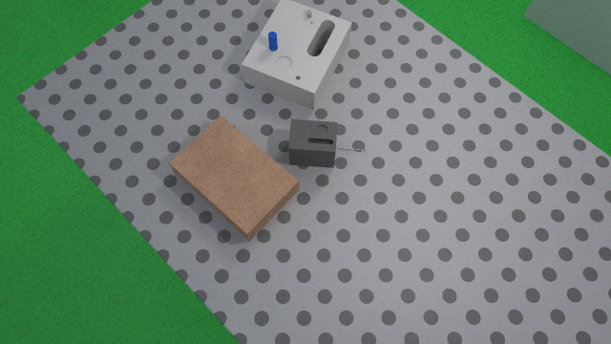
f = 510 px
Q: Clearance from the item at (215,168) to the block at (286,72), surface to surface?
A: about 10.9 centimetres
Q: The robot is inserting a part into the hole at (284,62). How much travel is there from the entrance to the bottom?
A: about 0.3 centimetres
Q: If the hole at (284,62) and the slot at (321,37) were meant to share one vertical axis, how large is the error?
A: about 9.4 centimetres
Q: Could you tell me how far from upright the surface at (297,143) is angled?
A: about 88°
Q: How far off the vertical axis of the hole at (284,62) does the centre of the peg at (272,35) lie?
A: about 4.1 centimetres
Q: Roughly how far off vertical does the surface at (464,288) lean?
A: about 90°
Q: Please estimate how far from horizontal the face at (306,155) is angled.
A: about 90°
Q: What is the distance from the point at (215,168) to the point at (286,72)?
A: about 23.5 centimetres
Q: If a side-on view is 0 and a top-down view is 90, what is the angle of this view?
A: about 67°
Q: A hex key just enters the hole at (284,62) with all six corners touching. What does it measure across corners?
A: about 3.2 centimetres
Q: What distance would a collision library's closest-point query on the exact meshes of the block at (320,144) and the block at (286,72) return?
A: about 6.3 centimetres
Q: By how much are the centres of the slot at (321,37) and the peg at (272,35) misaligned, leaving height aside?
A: about 9.8 centimetres
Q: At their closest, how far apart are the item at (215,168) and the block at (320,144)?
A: about 2.6 centimetres
